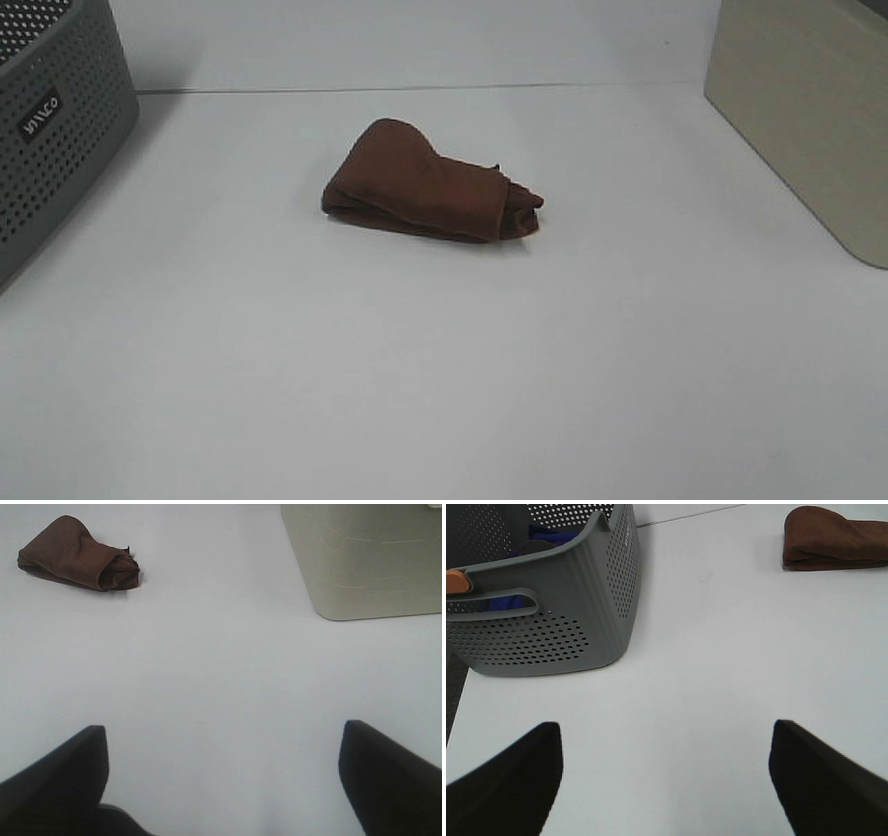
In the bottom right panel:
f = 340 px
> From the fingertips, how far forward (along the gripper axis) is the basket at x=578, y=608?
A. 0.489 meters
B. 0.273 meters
B
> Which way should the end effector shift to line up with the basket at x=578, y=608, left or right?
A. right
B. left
B
